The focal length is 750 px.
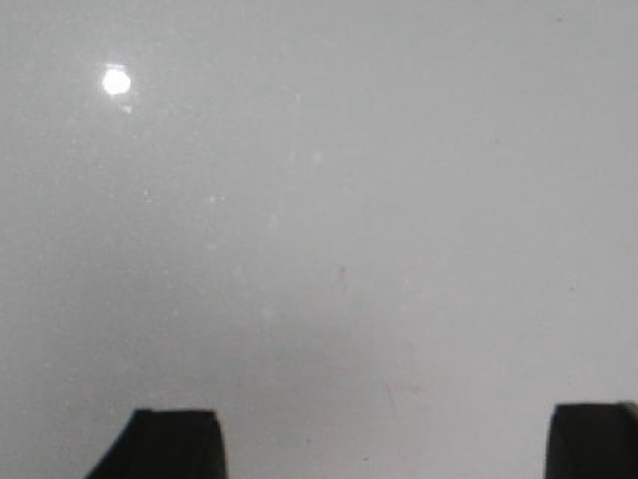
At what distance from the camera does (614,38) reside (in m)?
0.395

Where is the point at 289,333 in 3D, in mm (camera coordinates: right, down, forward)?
(-13, 41, 323)

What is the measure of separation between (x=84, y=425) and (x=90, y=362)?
2.5 centimetres

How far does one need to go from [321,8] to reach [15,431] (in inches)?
9.46

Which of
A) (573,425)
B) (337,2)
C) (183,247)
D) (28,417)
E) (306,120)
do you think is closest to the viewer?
(573,425)

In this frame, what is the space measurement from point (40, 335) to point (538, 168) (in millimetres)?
238

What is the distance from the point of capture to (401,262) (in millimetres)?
339

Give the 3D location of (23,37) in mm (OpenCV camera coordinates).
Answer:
(-136, -93, 362)

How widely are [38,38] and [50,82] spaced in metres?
0.024

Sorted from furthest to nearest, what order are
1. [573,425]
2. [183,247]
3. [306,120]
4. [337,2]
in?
[337,2] > [306,120] > [183,247] > [573,425]

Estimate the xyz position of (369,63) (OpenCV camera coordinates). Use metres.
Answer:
(0.026, -0.088, 0.375)

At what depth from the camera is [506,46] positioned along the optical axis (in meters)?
0.387

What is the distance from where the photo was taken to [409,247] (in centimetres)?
34.2

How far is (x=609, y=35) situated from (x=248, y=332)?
249 mm

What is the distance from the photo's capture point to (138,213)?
0.336 metres

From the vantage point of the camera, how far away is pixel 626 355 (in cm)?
33.2

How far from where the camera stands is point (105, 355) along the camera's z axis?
31.3 cm

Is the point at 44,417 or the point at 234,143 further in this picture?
the point at 234,143

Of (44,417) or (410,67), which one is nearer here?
(44,417)

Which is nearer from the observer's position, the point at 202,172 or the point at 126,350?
the point at 126,350

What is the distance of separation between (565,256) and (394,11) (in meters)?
0.153

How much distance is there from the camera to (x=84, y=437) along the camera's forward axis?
0.989 ft

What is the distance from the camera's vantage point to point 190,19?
37.4 centimetres
